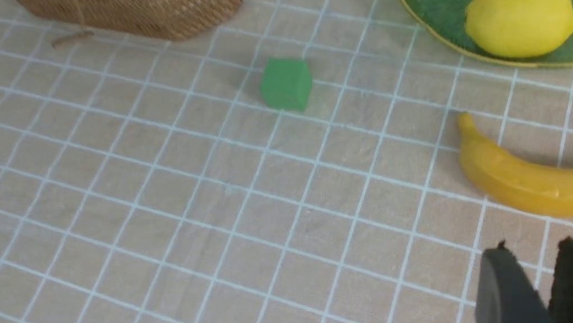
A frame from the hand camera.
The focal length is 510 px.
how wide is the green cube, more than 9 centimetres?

Nope.

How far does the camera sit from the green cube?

43.9 centimetres.

